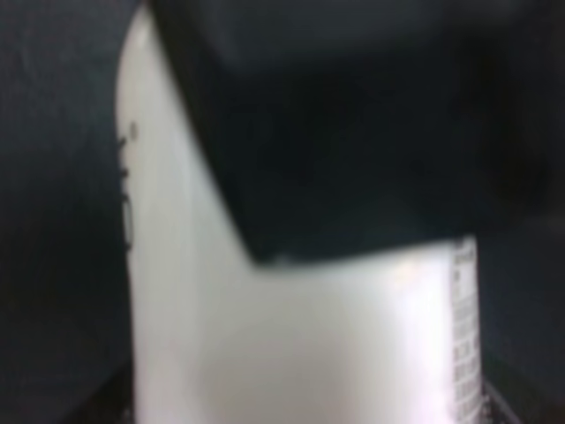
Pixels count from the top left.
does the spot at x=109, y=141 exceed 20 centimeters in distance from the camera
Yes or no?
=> Yes.
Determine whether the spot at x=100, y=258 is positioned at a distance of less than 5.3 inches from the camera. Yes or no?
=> No.
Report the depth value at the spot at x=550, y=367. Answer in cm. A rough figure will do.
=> 36 centimeters.
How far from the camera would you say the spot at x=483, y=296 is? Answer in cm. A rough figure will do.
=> 36 centimeters.
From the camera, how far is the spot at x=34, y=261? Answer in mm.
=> 317 millimeters.
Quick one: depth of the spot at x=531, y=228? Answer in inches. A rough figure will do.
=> 15 inches.
